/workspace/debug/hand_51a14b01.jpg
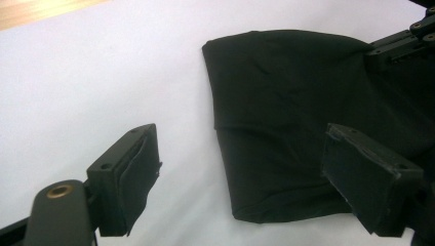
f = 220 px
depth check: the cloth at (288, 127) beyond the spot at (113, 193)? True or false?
true

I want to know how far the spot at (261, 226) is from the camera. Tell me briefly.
Around 0.154m.

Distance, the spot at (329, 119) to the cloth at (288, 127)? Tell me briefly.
About 0.044m apart.

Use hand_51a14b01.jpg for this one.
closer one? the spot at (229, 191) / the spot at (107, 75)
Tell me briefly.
The spot at (229, 191), it seems.

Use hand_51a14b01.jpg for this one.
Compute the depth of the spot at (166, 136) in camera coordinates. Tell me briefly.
Estimated at 0.182m.

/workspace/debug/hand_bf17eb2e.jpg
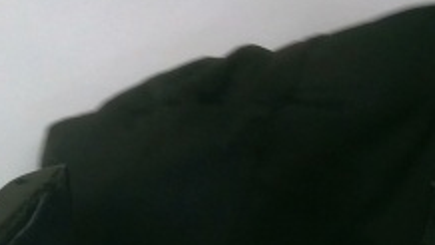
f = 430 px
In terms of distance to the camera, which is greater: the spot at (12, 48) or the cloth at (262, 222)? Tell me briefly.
My answer is the spot at (12, 48).

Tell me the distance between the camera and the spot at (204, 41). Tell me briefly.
0.306m, roughly.

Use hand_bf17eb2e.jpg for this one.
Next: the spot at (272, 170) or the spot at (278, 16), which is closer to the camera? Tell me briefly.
The closer one is the spot at (272, 170).

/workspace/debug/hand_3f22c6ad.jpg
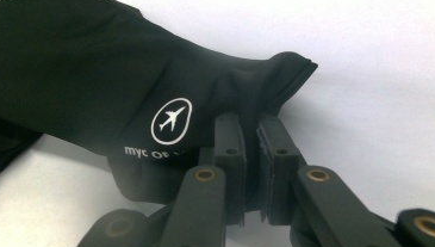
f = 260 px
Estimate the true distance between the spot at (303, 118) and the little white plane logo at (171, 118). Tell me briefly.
It comes to 0.070m.

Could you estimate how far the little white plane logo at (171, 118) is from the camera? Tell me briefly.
0.125m or so.

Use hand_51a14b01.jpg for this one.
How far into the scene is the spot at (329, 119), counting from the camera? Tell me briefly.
About 0.205m from the camera.

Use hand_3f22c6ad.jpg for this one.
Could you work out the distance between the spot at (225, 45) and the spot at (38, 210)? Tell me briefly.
Best guess: 0.148m.

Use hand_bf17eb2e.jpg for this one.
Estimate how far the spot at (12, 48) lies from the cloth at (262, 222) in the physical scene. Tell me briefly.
That's roughly 0.208m.

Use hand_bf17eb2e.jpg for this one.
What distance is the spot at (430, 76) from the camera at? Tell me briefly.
Maybe 0.188m.

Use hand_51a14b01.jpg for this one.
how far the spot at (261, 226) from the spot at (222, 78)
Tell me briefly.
Best guess: 0.135m.

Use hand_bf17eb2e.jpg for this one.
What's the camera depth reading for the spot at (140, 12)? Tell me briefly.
Depth: 0.326m.

